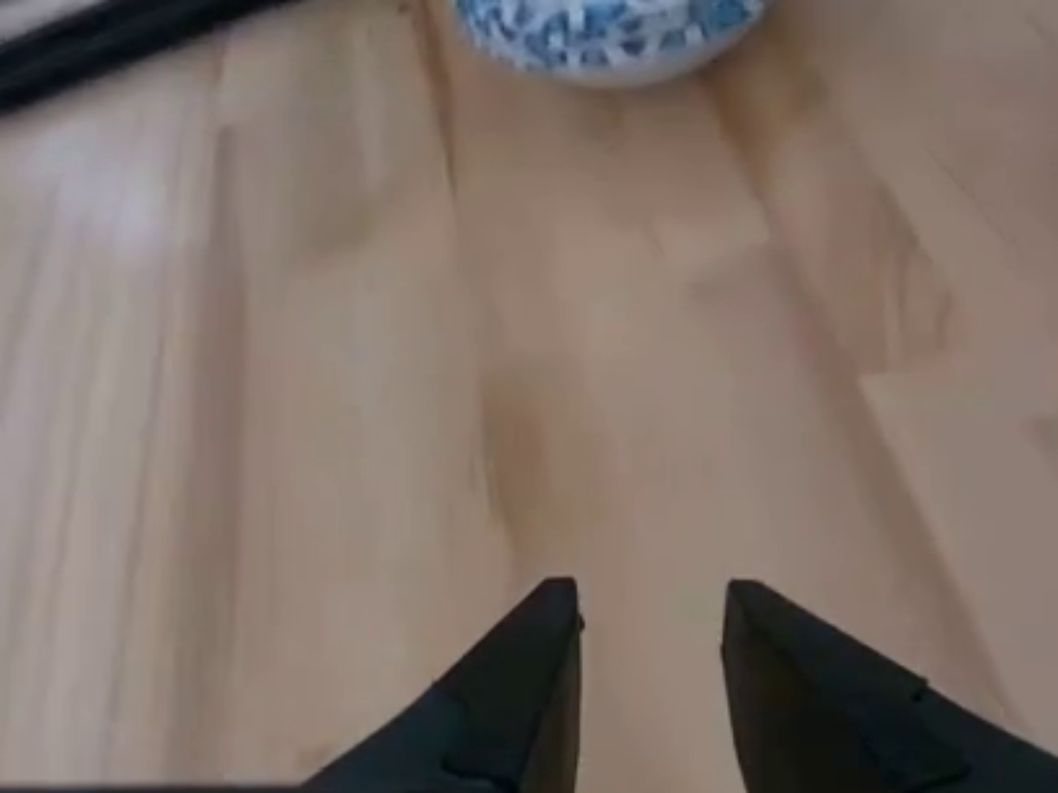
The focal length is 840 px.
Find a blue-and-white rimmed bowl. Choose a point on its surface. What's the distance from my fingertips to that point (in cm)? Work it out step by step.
Where the fingertips would meet: at (672, 623), depth ≈ 11.0 cm
Blue-and-white rimmed bowl: at (606, 42), depth ≈ 37.5 cm
Forward = object depth - fingertip depth = 37.5 - 11.0 = 26.5 cm
Right of the fingertips ≈ -0.4 cm
Down from the fingertips ≈ -21.3 cm
Straight-line distance = √(forward² + right² + down²) = √(26.5² + (-0.4)² + (-21.3)²) = 34.0 cm
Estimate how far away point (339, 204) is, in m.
0.446
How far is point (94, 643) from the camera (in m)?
0.341
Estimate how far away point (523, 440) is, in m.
0.335
